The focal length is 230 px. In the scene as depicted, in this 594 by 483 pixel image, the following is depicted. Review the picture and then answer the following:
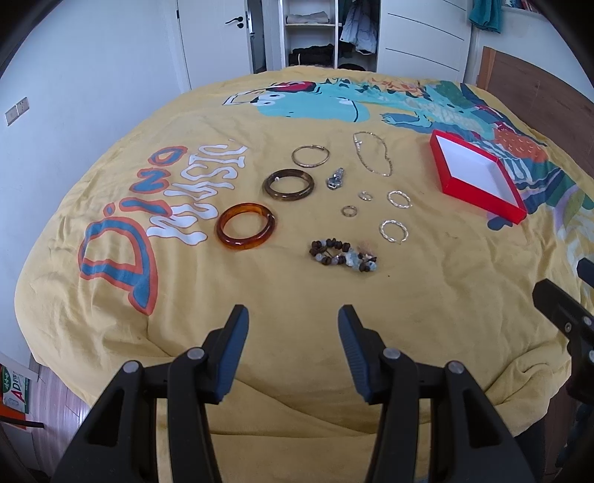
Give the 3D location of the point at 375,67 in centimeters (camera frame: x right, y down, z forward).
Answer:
(58.0, -129.5, 115.3)

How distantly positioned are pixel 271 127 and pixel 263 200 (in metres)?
0.261

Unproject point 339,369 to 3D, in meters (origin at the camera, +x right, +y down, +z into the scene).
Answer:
(0.040, 0.105, 0.180)

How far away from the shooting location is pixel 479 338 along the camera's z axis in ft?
0.595

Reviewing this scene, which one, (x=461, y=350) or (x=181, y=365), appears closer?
(x=181, y=365)

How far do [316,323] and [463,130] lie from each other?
29.61 inches

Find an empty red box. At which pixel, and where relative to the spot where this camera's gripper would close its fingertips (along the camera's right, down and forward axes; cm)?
(477, 175), offset (40.8, -20.1, 23.4)

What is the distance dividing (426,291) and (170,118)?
2.780ft

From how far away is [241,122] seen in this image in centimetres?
49.8

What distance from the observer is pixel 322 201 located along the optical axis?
0.317 metres

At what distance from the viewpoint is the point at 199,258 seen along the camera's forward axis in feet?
0.811

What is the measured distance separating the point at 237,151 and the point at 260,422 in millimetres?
430

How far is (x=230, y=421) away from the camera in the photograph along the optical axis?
14.4 cm

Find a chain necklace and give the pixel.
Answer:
(372, 153)

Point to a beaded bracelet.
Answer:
(343,256)

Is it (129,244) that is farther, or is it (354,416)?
(129,244)

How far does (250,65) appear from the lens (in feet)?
4.500

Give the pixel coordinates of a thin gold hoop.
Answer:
[310,156]

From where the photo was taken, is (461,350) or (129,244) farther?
(129,244)

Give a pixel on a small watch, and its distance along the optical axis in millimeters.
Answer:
(335,178), 350 millimeters

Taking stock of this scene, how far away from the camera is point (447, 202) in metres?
0.313

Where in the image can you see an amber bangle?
(246, 230)

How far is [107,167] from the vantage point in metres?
0.455
